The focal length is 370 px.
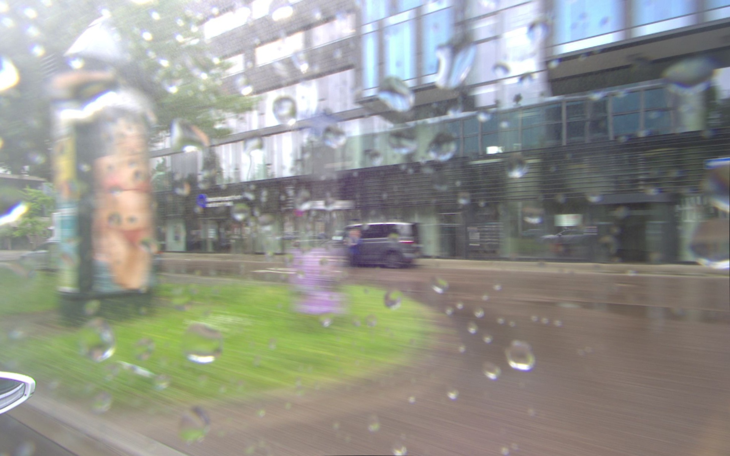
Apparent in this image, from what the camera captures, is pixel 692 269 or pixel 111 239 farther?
pixel 692 269

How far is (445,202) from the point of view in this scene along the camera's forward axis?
20.5 metres

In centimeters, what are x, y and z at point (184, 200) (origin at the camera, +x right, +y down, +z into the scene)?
(-1485, -277, 3066)

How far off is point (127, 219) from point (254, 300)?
8.52 ft

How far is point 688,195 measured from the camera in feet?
48.4

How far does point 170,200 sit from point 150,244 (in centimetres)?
2815

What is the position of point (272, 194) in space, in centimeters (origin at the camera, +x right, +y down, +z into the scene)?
(-627, -265, 2525)

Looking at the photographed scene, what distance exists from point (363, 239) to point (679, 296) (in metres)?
10.6

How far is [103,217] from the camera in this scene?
6.37 m

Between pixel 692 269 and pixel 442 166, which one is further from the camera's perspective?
pixel 442 166

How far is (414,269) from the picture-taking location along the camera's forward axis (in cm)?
1511

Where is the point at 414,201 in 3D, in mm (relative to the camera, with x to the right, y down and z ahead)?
(2616, -1724, 19842)

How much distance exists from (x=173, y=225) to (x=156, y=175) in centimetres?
2730

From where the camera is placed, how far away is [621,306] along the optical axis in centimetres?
773

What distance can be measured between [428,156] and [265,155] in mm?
12079

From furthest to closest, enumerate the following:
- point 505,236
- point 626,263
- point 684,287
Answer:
point 505,236 > point 626,263 > point 684,287

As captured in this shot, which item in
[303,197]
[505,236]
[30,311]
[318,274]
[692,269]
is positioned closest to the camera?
[318,274]

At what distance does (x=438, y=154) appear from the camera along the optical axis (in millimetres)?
19722

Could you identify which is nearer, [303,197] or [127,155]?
[127,155]

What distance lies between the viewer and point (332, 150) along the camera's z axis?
5.33 meters

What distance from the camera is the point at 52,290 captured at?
9.32 m

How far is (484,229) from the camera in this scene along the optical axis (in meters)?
18.5

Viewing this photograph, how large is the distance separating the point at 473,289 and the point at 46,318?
950 centimetres
